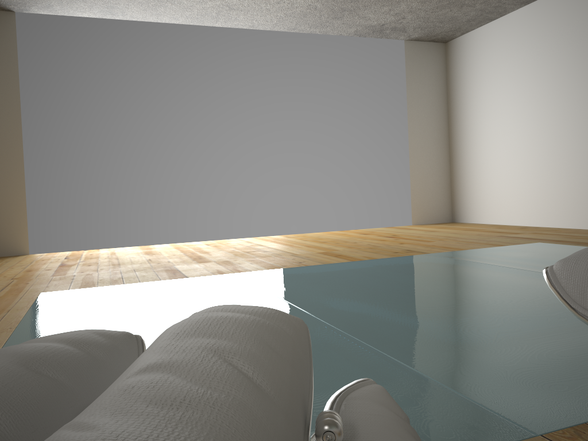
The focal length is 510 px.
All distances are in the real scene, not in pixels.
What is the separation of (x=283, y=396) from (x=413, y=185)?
21.9 feet

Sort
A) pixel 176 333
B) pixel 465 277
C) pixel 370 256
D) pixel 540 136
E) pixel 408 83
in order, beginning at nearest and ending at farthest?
1. pixel 176 333
2. pixel 465 277
3. pixel 370 256
4. pixel 540 136
5. pixel 408 83

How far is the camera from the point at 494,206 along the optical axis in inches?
246

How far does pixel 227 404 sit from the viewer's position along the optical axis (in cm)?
24

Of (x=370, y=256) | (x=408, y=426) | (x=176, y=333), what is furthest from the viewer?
(x=370, y=256)

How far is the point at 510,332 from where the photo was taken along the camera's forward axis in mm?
1658

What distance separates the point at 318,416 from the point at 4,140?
18.4 feet

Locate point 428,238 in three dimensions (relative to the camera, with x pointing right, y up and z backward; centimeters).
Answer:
(129, -32, -489)

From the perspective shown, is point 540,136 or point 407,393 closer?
point 407,393

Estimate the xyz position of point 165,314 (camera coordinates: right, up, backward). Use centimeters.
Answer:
(-55, -46, -216)

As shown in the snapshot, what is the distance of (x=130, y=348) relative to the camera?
48 centimetres

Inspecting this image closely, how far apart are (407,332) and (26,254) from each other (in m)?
4.63

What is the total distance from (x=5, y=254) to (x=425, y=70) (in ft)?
17.9

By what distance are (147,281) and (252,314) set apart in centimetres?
281

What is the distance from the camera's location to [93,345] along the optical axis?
441 millimetres

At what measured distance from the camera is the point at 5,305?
2.52 meters

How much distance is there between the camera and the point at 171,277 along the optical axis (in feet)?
10.5

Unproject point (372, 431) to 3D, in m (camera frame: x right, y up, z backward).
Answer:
(0.06, -0.17, -0.39)

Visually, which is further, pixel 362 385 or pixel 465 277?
pixel 465 277

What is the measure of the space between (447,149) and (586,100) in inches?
84.0

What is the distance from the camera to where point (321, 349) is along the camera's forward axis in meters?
1.57

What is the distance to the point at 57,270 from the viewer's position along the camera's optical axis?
3.82 m

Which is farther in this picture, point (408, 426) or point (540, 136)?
point (540, 136)
